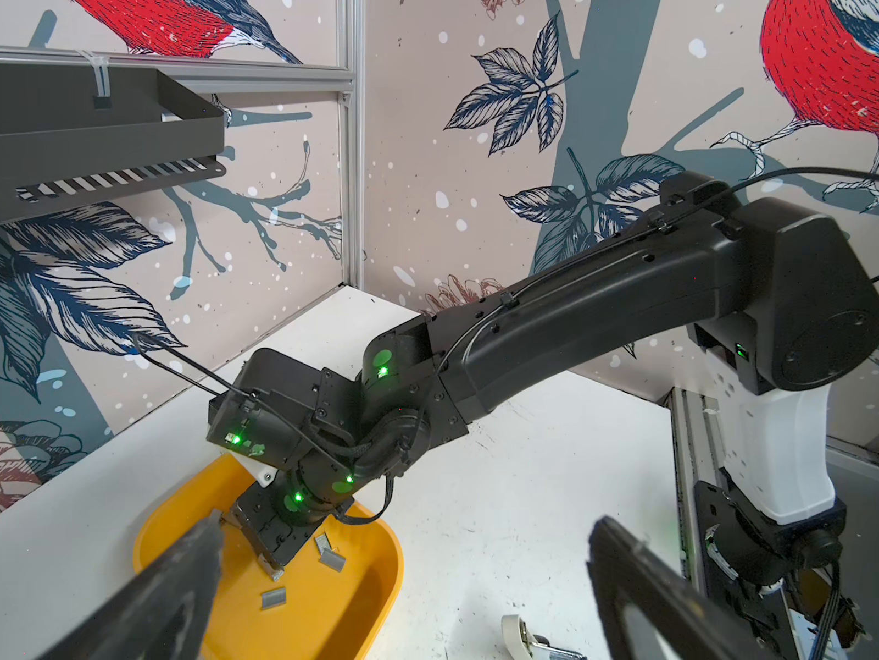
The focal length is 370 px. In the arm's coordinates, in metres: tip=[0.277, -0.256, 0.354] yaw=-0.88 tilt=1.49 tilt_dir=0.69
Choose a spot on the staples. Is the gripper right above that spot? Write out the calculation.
Staples: pixel (273, 597)
Where the gripper would land: below the image
Error right in the image ≈ -0.115 m
Error up in the image ≈ 0.133 m
Image right, in the arm's axes = (cos(yaw), sin(yaw)) = (cos(-0.88), sin(-0.88)) = (0.637, -0.771)
Image up, in the arm's axes = (-sin(yaw), cos(yaw)) = (0.771, 0.637)
Move = error right × image right + error up × image up = -0.115 × (0.637, -0.771) + 0.133 × (0.771, 0.637) = (0.029, 0.173) m
New position = tip + move = (0.277, -0.256) + (0.029, 0.173) = (0.306, -0.083) m
Length of the move = √(0.029² + 0.173²) = 0.175 m
Lined up (within 0.02 m)? 0.175 ≥ 0.02, so no
